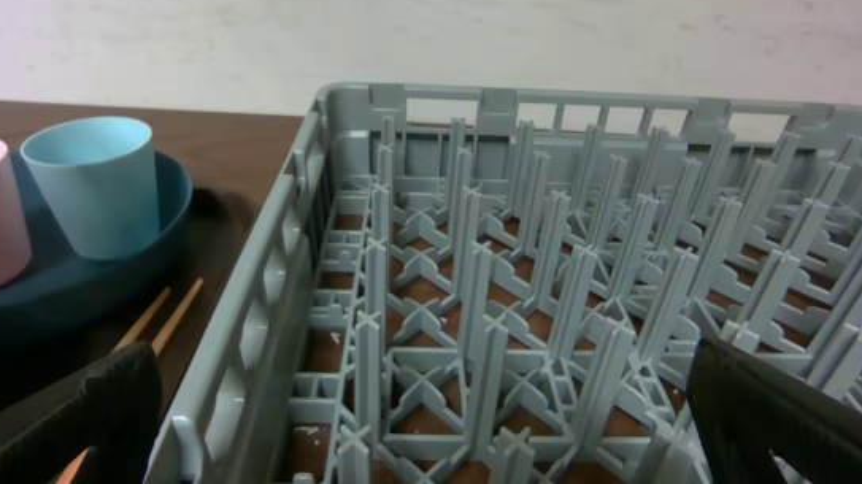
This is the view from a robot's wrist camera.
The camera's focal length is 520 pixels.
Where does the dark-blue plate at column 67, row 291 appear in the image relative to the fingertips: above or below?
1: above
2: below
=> 1
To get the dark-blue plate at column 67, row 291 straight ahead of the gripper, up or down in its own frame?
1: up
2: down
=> 2
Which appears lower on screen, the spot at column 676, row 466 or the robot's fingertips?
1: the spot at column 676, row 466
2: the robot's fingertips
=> 1
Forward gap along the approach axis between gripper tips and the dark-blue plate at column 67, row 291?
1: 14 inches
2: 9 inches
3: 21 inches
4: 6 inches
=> 4
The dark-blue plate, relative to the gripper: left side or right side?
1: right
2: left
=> 2
